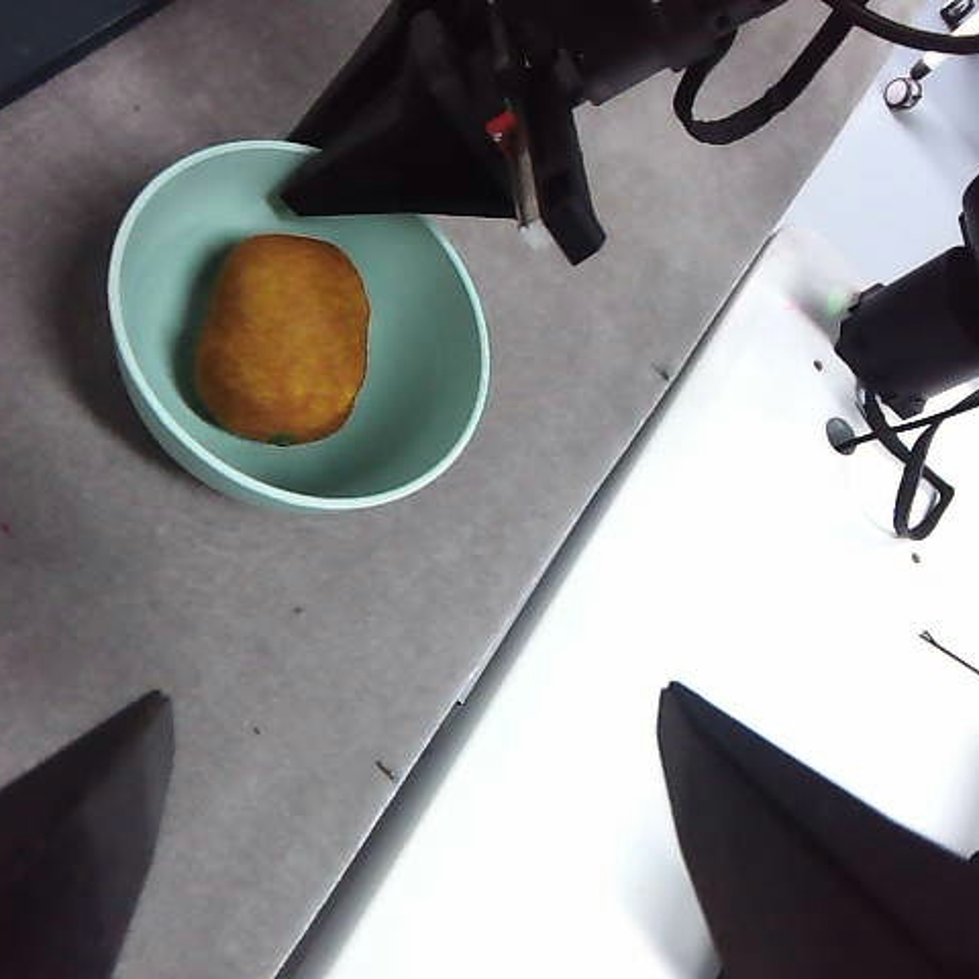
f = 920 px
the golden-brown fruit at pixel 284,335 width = 52 mm.
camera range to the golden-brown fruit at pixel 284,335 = 281 mm.
